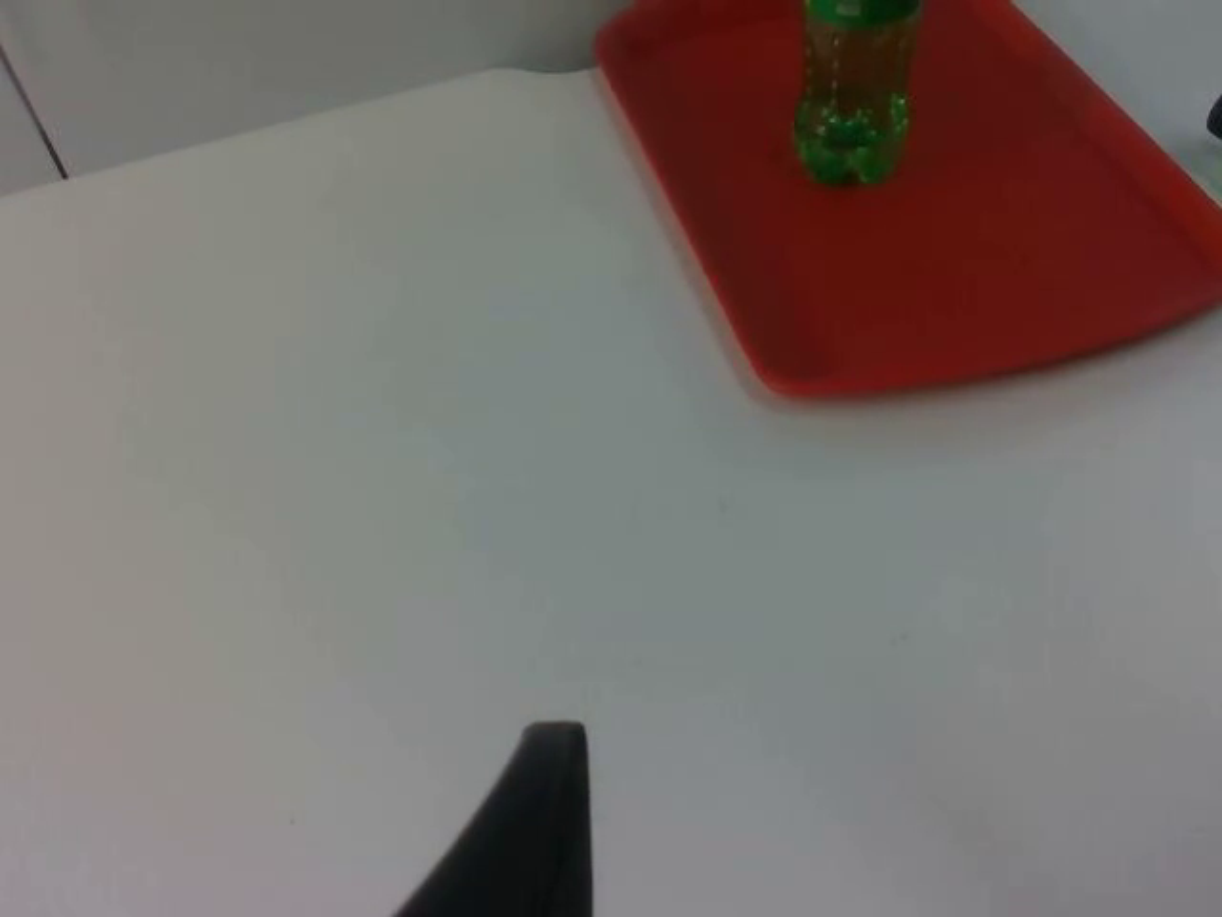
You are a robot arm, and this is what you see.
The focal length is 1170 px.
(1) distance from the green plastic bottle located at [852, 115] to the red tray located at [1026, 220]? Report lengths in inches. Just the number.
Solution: 4.2
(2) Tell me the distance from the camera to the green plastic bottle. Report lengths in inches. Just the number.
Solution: 24.1
